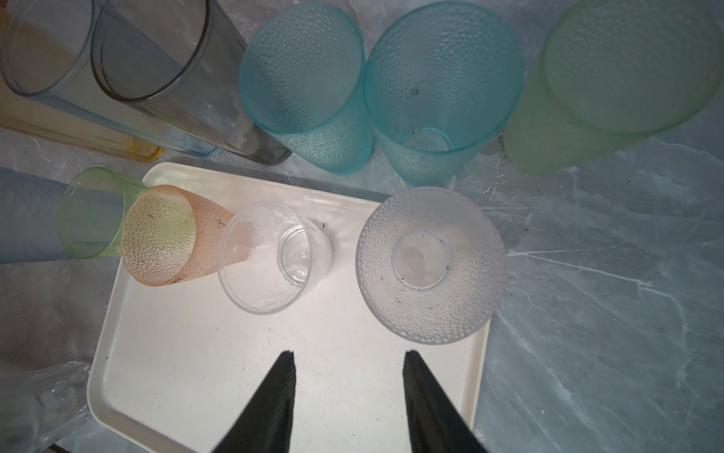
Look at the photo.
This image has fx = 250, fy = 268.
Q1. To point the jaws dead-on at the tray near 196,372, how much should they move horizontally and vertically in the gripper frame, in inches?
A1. 6.3 in left, then 6.4 in down

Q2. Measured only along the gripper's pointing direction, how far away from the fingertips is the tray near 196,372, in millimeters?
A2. about 108 mm

